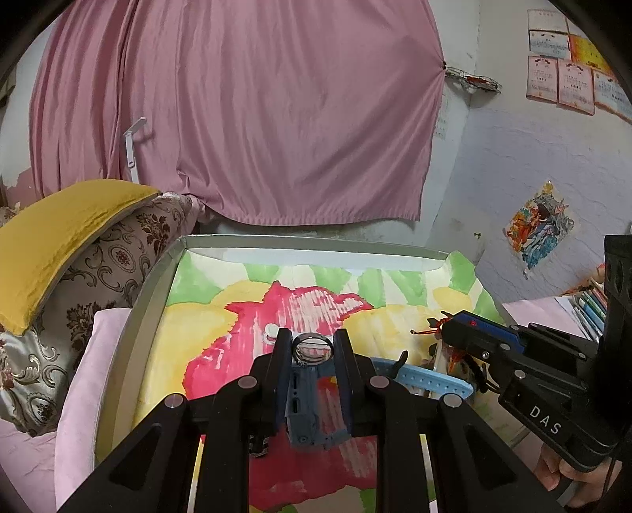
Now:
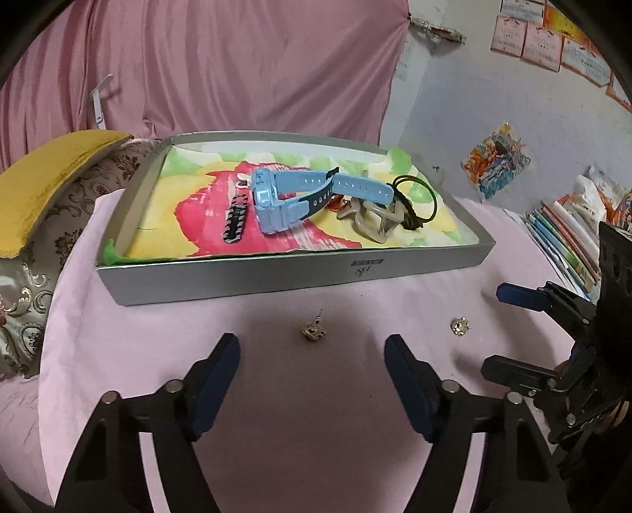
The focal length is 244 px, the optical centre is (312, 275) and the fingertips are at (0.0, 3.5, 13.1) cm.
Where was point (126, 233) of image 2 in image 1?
[124, 411]
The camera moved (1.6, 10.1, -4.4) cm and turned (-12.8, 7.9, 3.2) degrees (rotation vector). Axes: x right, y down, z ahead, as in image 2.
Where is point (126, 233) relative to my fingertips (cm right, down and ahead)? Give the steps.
Same point in image 1: (124, 411)
Lens distortion: too large to triangulate
Depth ≈ 13.6 cm
Right of the camera ≈ -13.4 cm
Down from the camera ≈ -3.0 cm
From the fingertips = (right, down, depth) − fingertips = (-13.4, -3.0, 13.6) − (0.0, 3.5, 13.1) = (-13.4, -6.5, 0.5) cm
Is that point where the fingertips would close? no
